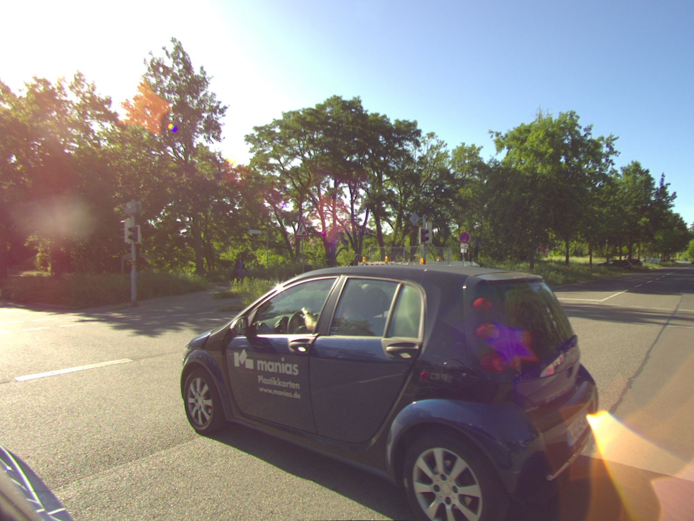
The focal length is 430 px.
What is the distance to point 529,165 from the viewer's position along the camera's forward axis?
2571cm

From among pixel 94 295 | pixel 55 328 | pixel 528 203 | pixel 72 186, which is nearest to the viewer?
pixel 55 328

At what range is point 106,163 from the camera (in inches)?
936

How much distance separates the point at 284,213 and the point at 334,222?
4511 millimetres

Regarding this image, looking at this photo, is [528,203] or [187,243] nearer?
[528,203]

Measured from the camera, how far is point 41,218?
67.8 ft

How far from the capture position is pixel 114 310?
50.3 feet

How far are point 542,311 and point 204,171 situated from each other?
32.2m

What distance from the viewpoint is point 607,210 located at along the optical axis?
40611 mm

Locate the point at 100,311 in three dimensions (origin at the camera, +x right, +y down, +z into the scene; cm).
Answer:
(-855, 170, 1544)

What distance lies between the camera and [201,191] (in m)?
26.3

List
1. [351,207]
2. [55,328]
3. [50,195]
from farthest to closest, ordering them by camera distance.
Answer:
[351,207]
[50,195]
[55,328]

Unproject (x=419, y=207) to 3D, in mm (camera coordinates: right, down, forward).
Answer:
(6621, -4715, 39174)

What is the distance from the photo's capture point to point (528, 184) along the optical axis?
26.6 meters

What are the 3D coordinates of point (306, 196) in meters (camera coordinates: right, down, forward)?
(-3.86, -6.08, 42.63)

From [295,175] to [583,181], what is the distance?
24708 mm

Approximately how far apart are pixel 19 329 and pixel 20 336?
1.25 meters

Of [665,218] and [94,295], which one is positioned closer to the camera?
[94,295]

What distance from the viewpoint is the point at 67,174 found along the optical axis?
21.5m

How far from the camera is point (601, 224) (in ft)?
122

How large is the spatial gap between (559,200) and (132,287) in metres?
23.4

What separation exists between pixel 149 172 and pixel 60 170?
28.4 feet

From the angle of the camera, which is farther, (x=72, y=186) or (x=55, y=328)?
(x=72, y=186)
